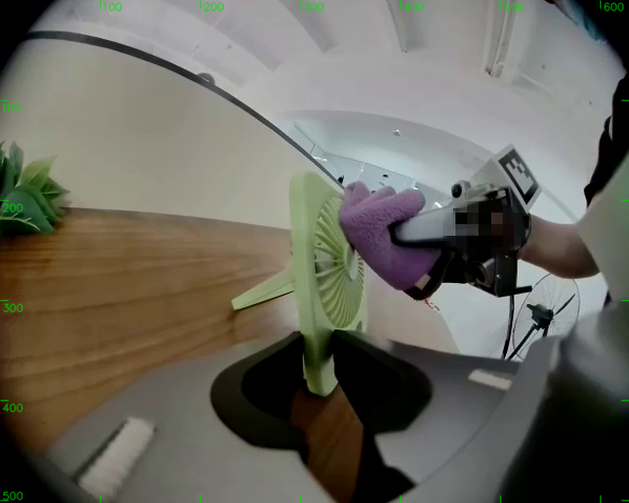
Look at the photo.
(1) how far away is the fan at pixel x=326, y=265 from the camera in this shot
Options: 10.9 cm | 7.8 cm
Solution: 10.9 cm
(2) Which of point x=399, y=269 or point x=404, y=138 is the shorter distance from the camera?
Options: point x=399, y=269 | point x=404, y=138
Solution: point x=399, y=269
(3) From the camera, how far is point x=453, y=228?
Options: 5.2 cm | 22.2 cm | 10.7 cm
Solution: 10.7 cm
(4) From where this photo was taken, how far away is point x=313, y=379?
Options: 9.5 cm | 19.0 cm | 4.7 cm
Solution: 9.5 cm
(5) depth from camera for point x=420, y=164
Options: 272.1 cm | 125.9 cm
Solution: 272.1 cm
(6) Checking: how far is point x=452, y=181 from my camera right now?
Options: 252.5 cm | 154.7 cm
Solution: 252.5 cm
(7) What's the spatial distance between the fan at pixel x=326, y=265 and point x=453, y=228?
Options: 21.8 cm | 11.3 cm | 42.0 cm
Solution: 11.3 cm
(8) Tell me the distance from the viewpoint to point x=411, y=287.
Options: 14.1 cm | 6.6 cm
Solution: 14.1 cm
